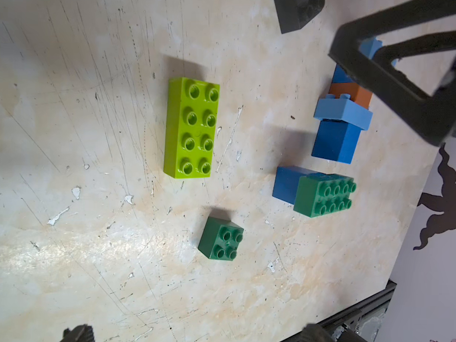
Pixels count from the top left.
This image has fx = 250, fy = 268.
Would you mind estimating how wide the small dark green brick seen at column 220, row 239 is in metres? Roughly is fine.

0.04 metres

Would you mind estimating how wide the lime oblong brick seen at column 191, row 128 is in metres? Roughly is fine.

0.04 metres

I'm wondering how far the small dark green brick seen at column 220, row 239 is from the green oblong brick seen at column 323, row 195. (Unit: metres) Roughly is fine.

0.10 metres

